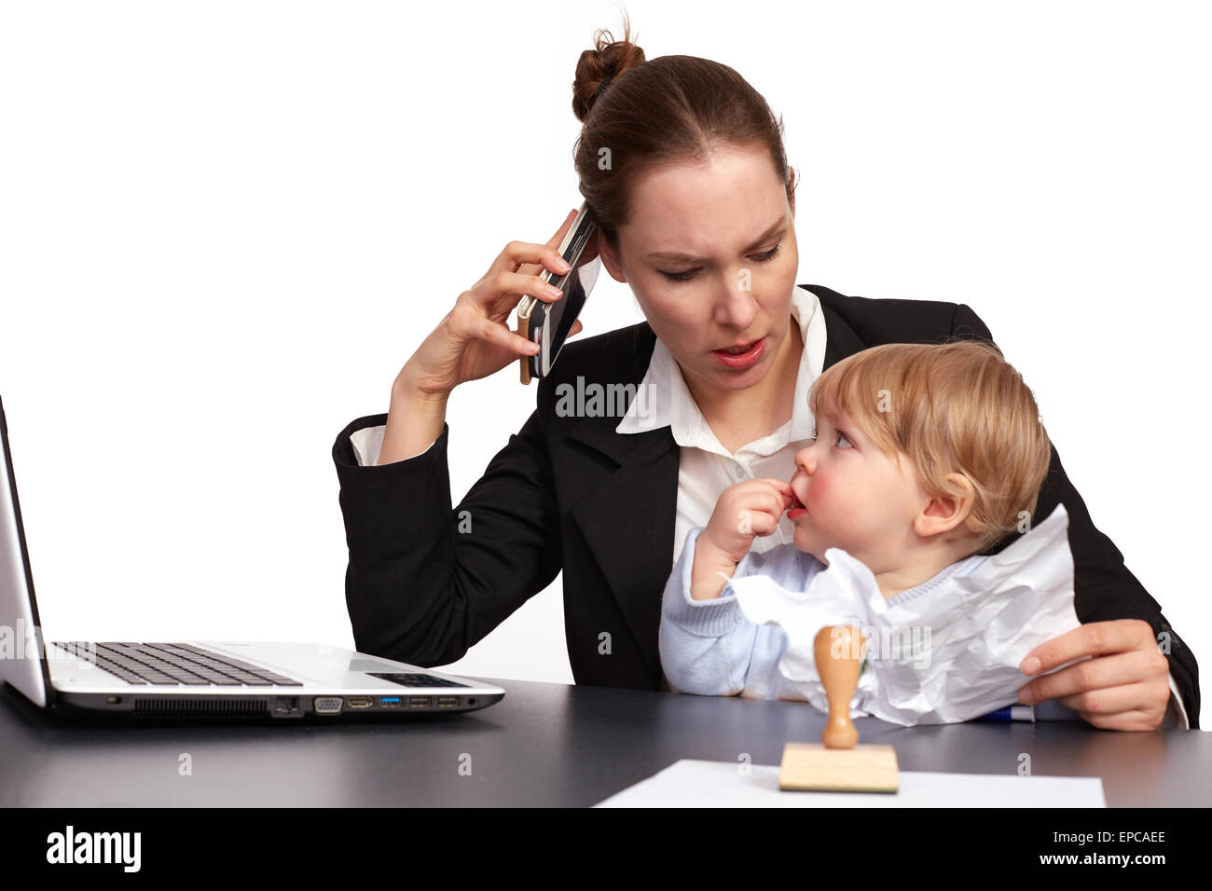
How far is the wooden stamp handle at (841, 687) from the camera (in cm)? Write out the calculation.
Edges: (838, 626), (838, 749)
Real size across the view ≈ 9.3 cm
Size in the image = 749 - 626 = 123 px
Focal length ≈ 1240 px
Depth = focal length * real size / size in the image = 1240 * 9.3 / 123 = 93.8 cm
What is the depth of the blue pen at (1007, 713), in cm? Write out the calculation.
Edges: (978, 718), (1036, 719)
Real size across the view ≈ 5.6 cm
Size in the image = sqrt((1036 - 978)^2 + (719 - 718)^2) = 58 px
Depth = focal length * real size / size in the image = 1240 * 5.6 / 58 = 119.7 cm
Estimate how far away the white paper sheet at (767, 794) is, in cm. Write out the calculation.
Edges: (634, 785), (1102, 785)
Real size across the view ≈ 30.4 cm
Size in the image = 1102 - 634 = 468 px
Depth = focal length * real size / size in the image = 1240 * 30.4 / 468 = 80.5 cm
